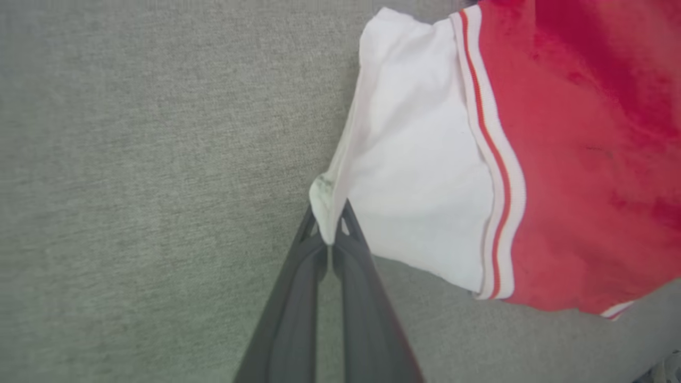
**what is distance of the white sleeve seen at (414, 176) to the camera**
12.9 cm.

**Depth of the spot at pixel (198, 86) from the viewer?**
12.6 cm.

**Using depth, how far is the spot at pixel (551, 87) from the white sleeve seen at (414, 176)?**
11.2 cm.

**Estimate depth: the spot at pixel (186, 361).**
10.5 cm.

